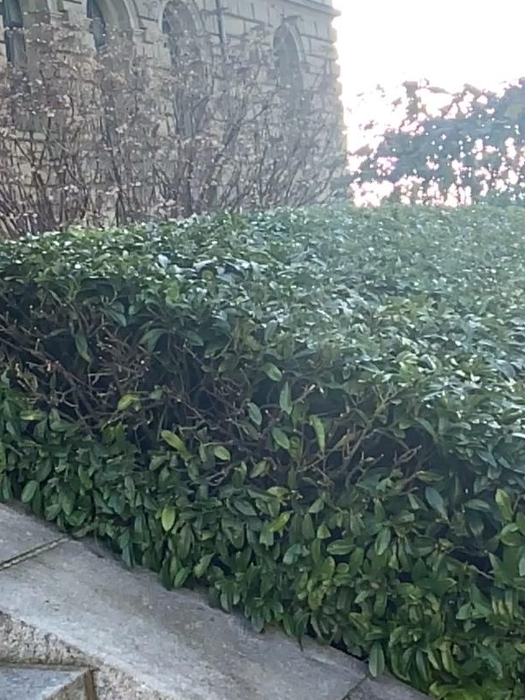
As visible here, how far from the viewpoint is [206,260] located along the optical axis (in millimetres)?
4135

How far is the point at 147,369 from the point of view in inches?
149

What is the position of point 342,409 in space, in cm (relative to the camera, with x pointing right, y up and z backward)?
(21, -15, -360)

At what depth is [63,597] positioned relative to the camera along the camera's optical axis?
348 centimetres

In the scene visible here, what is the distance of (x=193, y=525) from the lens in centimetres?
366

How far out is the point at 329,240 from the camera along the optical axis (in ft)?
15.3

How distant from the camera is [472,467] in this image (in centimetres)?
348

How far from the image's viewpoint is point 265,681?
3.33 m

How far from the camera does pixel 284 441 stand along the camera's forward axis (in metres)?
3.60

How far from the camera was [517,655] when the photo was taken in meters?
3.38
